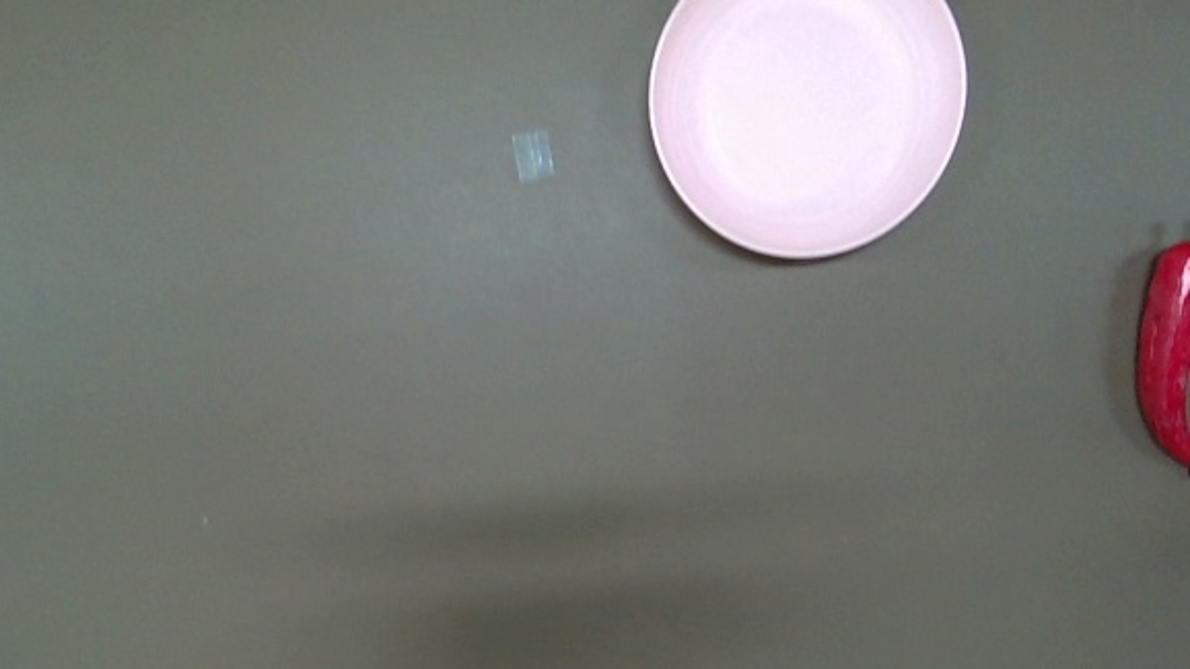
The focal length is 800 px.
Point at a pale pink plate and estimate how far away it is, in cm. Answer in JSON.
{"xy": [808, 79], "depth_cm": 51.2}
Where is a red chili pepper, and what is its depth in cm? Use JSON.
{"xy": [1160, 353], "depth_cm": 51.4}
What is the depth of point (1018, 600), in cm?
55.9
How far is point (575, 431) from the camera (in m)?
0.556
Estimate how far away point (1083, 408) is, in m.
0.539
